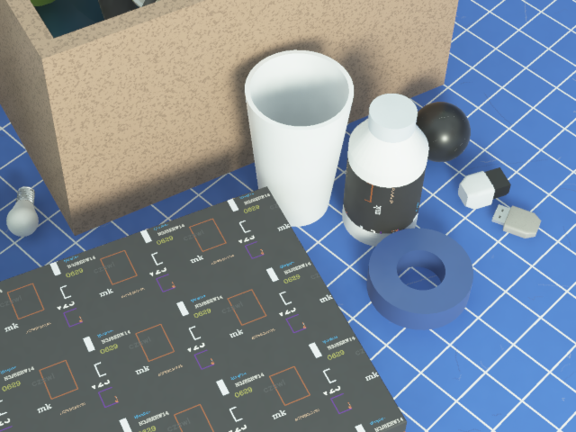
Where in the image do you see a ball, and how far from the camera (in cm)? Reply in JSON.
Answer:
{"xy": [444, 130], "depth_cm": 87.6}

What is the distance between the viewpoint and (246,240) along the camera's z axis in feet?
2.61

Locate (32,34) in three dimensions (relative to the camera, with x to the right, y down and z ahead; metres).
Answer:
(-0.148, -0.105, 0.738)

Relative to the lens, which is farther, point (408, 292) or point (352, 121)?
point (352, 121)

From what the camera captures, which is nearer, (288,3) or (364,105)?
(288,3)

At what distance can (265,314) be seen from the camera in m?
0.76

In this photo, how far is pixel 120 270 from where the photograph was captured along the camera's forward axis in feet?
2.56

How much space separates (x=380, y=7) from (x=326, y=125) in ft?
0.38

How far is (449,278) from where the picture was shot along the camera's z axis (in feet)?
2.70

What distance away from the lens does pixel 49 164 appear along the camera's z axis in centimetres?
83.9

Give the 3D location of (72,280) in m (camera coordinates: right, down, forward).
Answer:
(-0.131, 0.039, 0.775)

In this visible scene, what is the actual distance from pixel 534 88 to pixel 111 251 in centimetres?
35.8

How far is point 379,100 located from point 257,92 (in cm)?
8.0

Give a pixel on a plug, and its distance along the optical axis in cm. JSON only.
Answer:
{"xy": [517, 220], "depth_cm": 86.9}

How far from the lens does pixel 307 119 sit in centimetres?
85.6

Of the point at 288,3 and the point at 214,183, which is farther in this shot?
the point at 214,183

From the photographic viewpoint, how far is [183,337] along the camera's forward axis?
752 millimetres

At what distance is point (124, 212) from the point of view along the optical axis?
2.857 ft

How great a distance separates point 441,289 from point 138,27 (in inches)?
10.05
